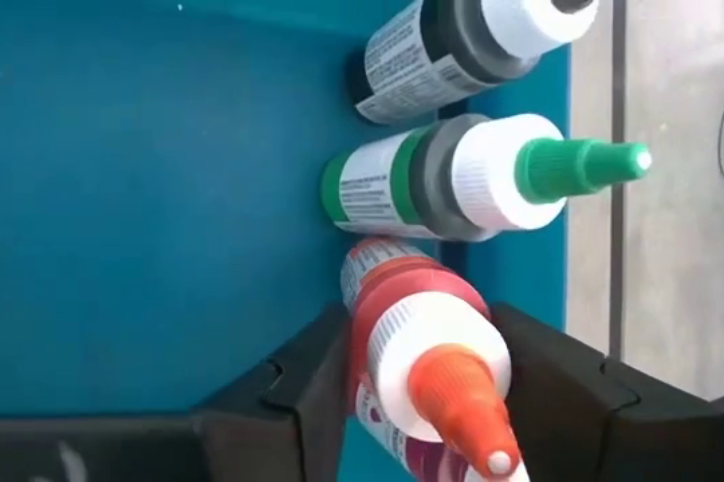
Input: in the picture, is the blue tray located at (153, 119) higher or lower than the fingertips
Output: higher
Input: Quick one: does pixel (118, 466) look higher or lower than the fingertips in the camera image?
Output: lower
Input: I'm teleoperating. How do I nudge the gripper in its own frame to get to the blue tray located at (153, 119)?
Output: left 89 mm, up 43 mm and forward 59 mm
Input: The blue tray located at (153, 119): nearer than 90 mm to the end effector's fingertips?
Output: no
